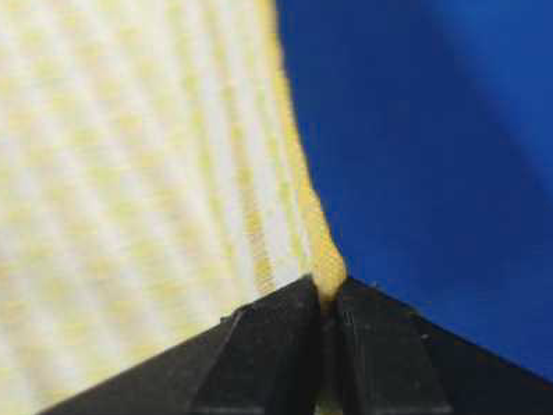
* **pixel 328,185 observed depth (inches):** 10.0
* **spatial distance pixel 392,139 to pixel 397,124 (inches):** 0.2
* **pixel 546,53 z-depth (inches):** 10.3
